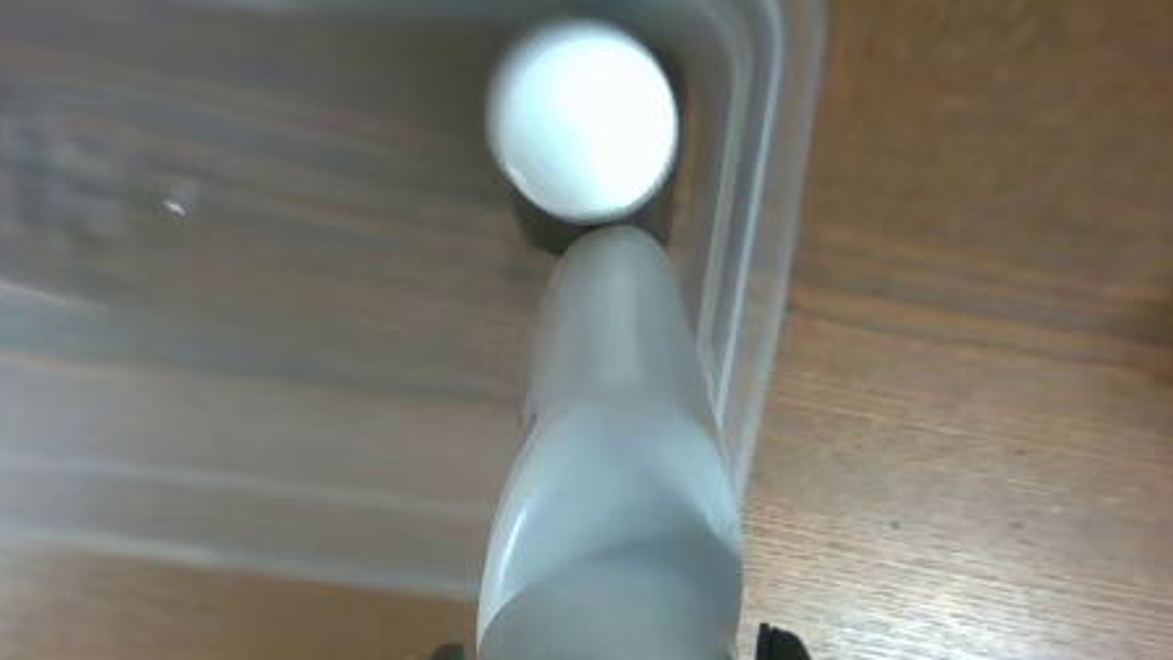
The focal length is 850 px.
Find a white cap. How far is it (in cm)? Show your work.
Location: (582, 111)
Edges: (582, 22), (582, 221)
Apparent span = 221 − 22 = 199 px
Real span ≈ 3.1 cm
Distance = focal length × real span / apparent span = 850 × 3.1 / 199 = 13.2 cm
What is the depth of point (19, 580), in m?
0.296
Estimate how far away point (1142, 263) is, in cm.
25.0
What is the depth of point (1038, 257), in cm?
25.1
